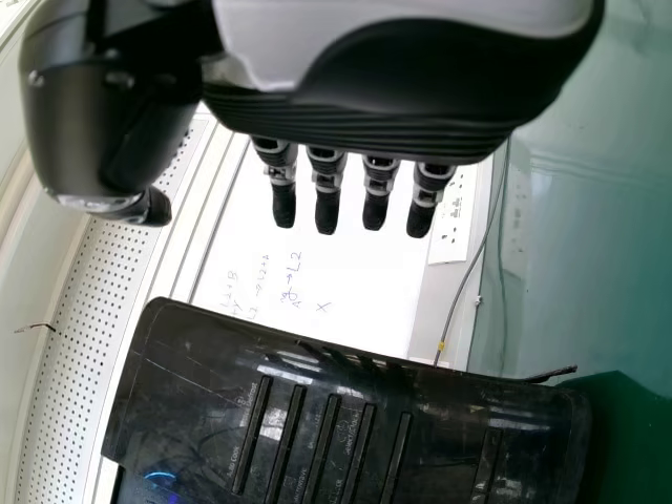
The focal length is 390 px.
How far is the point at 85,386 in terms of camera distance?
0.60 m

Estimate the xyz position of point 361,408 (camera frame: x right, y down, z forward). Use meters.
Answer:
(0.006, 0.086, 0.170)

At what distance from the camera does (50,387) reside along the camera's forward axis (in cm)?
59.6

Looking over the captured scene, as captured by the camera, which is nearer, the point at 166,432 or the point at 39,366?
the point at 166,432

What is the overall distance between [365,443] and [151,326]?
12.7 cm

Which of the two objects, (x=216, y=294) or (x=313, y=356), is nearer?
(x=313, y=356)

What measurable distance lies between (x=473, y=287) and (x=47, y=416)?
873 mm

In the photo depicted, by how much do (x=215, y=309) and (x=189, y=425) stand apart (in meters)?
0.57

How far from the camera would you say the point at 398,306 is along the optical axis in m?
0.69

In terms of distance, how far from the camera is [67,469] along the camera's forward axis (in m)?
0.53

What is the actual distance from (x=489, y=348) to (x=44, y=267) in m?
0.86

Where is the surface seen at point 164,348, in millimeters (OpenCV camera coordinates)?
(-98, 63, 183)

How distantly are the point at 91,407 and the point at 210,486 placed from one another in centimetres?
65.3

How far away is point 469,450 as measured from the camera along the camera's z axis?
155 millimetres

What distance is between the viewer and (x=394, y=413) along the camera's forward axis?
16.8 cm

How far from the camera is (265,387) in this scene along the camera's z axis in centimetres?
17.5

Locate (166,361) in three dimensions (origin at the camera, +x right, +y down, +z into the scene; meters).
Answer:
(-0.096, 0.070, 0.179)

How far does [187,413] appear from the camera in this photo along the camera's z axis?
169mm

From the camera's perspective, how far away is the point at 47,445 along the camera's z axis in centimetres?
54.1

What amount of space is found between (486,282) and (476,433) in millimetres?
472
